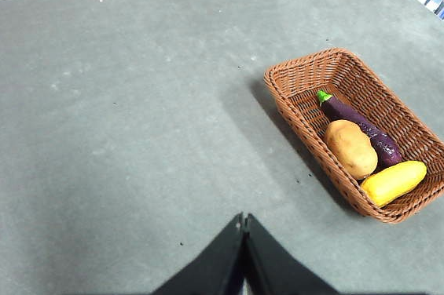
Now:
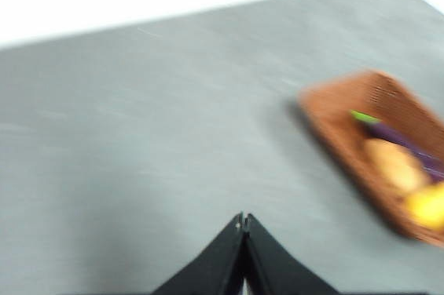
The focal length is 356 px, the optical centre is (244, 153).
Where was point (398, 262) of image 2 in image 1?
[358, 243]
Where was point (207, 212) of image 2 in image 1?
[164, 195]
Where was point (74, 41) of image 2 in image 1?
[16, 7]
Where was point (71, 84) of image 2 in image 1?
[13, 54]
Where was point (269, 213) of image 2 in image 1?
[230, 195]
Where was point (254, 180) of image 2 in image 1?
[215, 162]
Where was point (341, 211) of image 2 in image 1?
[303, 192]
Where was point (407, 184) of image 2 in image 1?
[369, 165]
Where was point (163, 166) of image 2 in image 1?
[116, 146]
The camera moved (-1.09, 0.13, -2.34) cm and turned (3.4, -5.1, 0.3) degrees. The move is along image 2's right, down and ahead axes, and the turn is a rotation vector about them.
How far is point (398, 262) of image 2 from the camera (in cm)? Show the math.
Match in image 1: (358, 243)
Lens distortion: small
With the camera's turn undone = (358, 243) rotated by (-3.4, 5.1, -0.3) degrees = (397, 269)
Disparity in y = 269 - 262 = 7 px, too small to triangulate
Estimated depth ≈ 48.1 cm
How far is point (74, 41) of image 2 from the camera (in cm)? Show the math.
Match in image 1: (16, 7)
Lens distortion: small
With the camera's turn undone = (16, 7) rotated by (-3.4, 5.1, -0.3) degrees = (62, 39)
Disparity in x = 62 - 74 = -12 px
Pixels from centre = 62 - 244 = -182 px
Depth = (focal length · move right - pixels from centre · move ahead) / disparity = (356 · (-1.09) - (-182) · (-2.34)) / (-12) = (-388.04 - 425.88) / (-12) = -813.92 / (-12) = 67.8 cm
